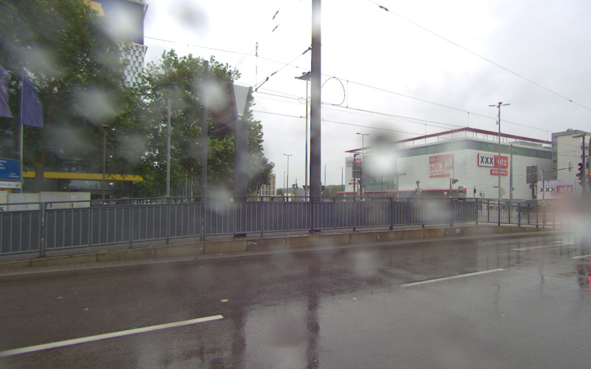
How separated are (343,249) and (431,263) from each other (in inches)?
172

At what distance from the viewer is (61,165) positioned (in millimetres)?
48174

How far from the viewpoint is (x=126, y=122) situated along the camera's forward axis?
3322cm

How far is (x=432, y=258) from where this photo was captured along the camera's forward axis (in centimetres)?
1141

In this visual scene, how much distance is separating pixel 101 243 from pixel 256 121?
3472 cm

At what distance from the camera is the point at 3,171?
26.5 meters

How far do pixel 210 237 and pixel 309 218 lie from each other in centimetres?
262

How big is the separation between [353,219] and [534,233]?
825 cm

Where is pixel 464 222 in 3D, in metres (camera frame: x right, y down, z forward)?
(5.97, 1.28, 12.25)

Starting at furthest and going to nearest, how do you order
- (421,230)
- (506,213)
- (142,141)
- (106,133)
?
(142,141)
(106,133)
(506,213)
(421,230)

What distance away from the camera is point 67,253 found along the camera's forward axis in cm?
650

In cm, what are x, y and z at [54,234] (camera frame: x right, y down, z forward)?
(-439, 89, 656)

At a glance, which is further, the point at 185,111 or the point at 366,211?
the point at 185,111

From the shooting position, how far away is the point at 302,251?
8452mm

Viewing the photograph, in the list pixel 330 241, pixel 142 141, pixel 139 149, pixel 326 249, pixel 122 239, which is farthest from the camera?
pixel 139 149

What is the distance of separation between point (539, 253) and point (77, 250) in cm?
1714

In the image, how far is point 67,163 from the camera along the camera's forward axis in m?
48.6

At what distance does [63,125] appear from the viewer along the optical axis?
3129cm

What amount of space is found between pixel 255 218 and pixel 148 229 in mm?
2349

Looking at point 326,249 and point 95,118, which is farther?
point 95,118

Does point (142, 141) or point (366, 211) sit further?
point (142, 141)

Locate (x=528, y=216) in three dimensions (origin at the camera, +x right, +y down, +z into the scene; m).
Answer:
(9.93, 1.32, 14.72)

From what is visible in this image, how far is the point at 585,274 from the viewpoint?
19.5 metres
